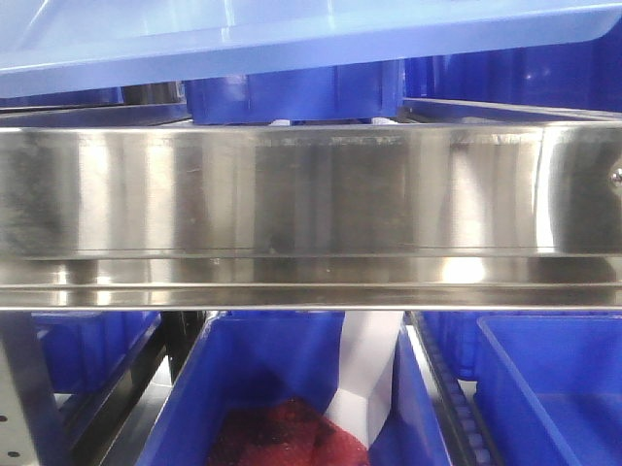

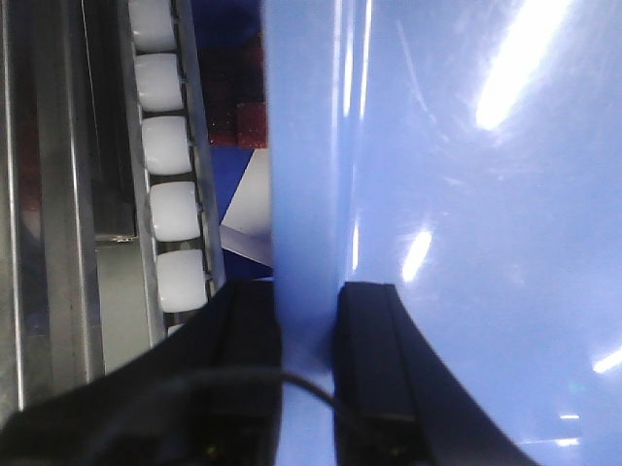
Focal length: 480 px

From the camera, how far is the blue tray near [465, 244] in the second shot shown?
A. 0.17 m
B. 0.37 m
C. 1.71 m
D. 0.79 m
A
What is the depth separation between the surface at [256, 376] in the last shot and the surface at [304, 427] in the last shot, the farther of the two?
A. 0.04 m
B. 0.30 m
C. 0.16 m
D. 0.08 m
A
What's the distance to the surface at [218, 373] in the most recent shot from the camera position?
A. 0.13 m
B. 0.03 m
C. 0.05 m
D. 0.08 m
D
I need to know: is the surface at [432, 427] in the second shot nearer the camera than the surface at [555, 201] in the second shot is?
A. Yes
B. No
A
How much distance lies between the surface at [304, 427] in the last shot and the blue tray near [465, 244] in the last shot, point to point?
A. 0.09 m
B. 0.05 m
A
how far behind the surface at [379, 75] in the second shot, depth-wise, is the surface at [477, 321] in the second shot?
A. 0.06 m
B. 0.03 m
B
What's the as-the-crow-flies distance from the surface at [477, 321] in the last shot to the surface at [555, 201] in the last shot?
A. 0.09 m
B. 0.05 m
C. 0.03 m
B
